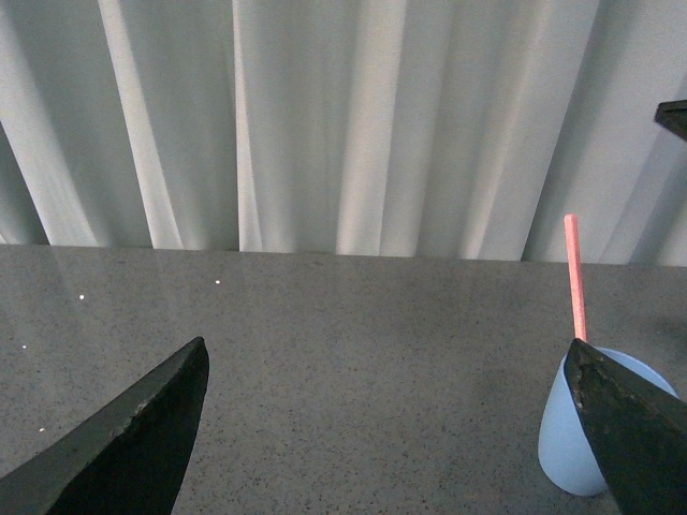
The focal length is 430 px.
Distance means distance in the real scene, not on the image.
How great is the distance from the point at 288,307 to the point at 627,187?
0.481 metres

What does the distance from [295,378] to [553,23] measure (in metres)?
0.471

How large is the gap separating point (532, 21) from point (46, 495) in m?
0.568

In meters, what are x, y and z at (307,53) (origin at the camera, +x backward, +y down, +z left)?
(-0.517, -0.256, 0.043)

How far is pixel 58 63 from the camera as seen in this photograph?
515 mm

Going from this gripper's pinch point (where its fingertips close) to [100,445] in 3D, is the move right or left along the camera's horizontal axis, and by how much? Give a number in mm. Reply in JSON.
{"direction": "left", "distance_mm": 46}

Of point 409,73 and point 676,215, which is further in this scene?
point 676,215

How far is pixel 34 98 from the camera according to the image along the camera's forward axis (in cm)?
51.6

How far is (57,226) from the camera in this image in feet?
2.064

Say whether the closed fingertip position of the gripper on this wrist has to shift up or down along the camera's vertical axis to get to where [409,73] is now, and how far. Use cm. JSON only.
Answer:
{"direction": "up", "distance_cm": 24.6}

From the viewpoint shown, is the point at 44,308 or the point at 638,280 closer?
the point at 44,308

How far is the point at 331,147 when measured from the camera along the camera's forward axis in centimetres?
59.0

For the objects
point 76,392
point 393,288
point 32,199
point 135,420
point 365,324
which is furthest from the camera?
point 32,199

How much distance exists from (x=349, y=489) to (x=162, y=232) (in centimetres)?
45.8

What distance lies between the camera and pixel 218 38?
1.680 feet

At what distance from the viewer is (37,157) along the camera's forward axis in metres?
0.560

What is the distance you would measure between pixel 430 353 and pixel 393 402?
0.085m

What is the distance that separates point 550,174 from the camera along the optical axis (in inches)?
23.46

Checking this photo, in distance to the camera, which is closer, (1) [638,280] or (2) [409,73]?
(2) [409,73]

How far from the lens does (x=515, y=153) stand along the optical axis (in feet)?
1.790

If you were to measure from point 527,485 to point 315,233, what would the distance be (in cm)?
44.0

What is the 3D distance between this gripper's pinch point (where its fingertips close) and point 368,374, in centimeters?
36.0

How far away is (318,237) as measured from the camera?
67.6 centimetres

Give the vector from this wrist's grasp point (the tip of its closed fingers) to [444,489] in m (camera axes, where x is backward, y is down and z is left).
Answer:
(-0.243, 0.162, -0.074)

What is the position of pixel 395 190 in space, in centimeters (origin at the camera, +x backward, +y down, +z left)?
(-59.4, -10.1, -7.3)

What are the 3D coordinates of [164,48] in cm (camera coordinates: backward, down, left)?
(-49.3, -24.9, 20.7)

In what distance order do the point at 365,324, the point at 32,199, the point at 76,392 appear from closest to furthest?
the point at 76,392 → the point at 365,324 → the point at 32,199
